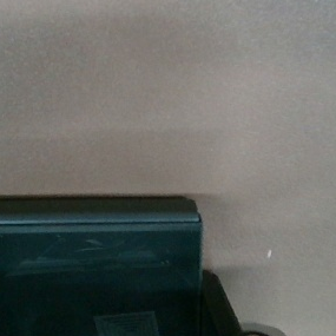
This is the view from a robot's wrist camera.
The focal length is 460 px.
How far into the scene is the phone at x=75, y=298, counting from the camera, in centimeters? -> 13.3 cm.
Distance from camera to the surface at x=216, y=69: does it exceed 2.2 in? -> Yes.
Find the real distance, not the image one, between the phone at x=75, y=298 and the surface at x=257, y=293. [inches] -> 2.4 in.
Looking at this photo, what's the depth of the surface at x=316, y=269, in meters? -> 0.157 m.
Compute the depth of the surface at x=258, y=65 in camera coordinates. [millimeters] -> 132 mm.
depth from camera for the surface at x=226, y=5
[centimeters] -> 12.5 cm.
